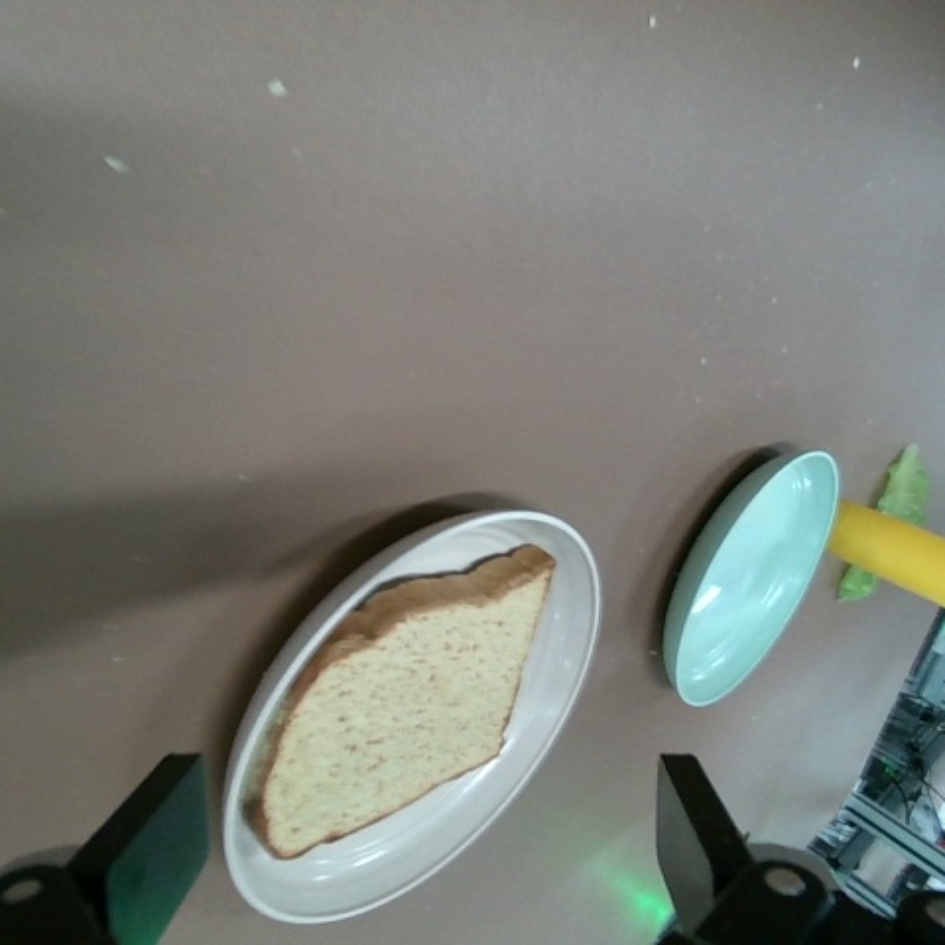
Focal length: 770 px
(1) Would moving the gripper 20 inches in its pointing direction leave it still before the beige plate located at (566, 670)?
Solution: Nope.
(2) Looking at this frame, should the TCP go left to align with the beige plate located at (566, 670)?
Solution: Nope.
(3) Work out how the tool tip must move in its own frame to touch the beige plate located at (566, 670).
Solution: 2.1 inches right, 2.3 inches down, 9.1 inches forward.
